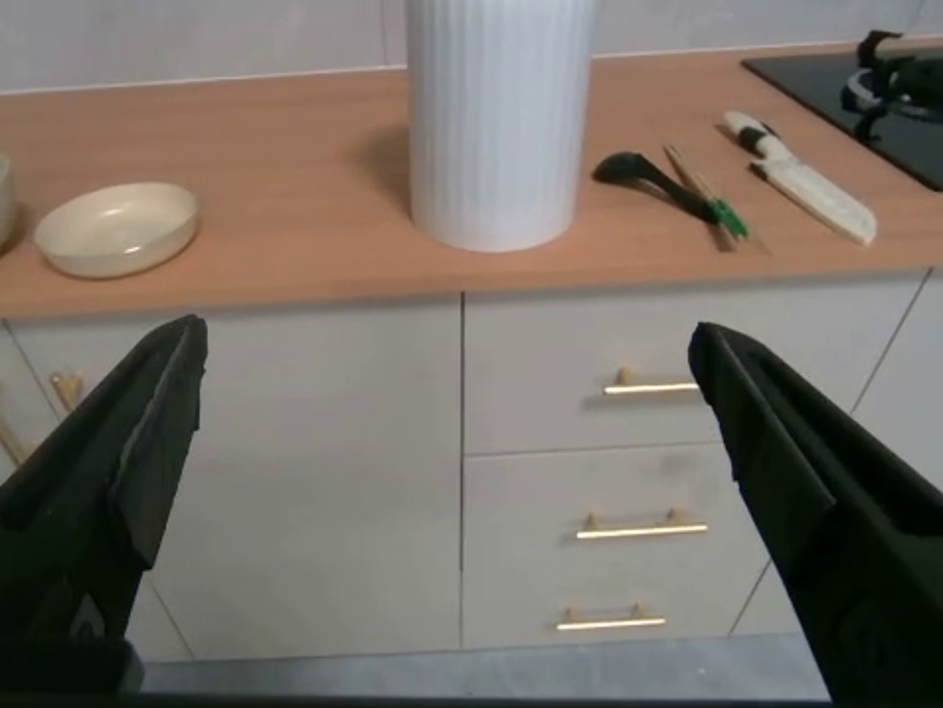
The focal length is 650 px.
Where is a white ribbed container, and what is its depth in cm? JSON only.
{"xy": [497, 50], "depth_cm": 41.6}
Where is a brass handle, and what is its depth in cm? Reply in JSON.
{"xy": [677, 525], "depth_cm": 72.1}
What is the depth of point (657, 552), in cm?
77.9
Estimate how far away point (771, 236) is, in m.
0.520
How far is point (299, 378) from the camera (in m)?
0.566
